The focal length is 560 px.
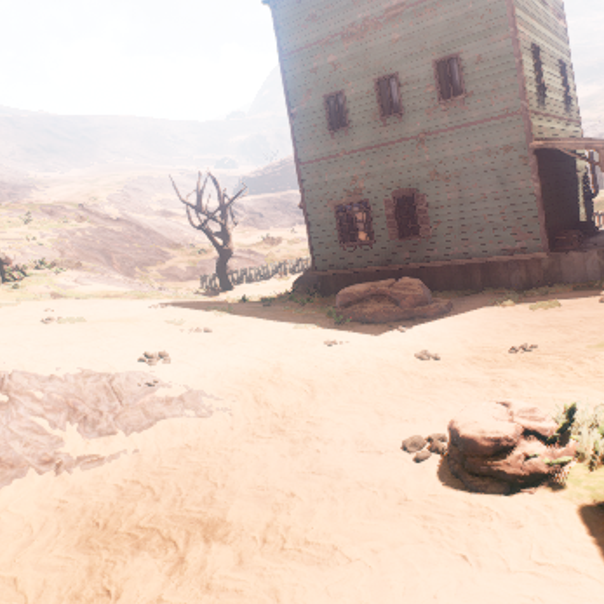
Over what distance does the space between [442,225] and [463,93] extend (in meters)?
4.03

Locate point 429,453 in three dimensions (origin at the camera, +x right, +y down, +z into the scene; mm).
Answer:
(1490, 1753, 7023)

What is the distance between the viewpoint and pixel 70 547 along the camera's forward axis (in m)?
6.16

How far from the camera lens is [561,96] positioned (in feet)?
63.4

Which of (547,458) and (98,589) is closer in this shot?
(98,589)

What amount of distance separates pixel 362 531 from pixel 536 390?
433 centimetres

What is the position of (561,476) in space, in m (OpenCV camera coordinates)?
(2.63, 1.73, 6.15)

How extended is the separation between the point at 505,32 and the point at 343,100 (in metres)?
5.42

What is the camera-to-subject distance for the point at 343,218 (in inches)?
776

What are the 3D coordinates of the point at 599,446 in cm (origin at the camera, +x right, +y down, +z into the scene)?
(314, 148, 637)

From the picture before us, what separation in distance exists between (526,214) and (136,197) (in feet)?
175

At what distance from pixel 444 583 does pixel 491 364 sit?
6.07m

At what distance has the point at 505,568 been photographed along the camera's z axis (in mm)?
4897

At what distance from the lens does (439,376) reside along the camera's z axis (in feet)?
32.8

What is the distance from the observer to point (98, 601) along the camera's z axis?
519 centimetres

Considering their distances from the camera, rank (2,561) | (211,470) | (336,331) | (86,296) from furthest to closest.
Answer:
1. (86,296)
2. (336,331)
3. (211,470)
4. (2,561)

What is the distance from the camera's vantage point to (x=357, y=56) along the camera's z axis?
1784 centimetres

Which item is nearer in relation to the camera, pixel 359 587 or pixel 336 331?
pixel 359 587

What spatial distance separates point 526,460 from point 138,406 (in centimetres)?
573

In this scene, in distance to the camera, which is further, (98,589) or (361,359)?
(361,359)

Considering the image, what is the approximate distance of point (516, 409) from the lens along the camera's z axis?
22.0ft

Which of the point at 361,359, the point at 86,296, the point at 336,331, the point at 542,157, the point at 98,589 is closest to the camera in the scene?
the point at 98,589

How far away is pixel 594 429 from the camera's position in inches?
249
